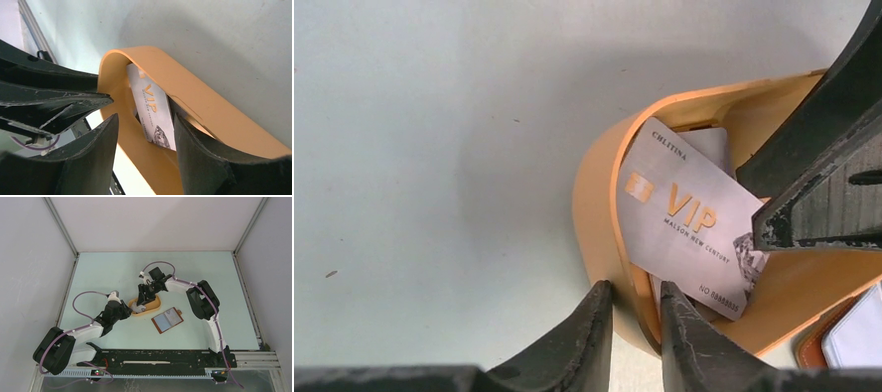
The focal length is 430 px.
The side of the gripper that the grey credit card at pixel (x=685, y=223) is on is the right.
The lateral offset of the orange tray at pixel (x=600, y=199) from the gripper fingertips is 1.1 cm left.
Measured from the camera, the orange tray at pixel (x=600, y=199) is 13.7 cm away.
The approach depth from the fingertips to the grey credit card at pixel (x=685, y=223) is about 3.7 cm.
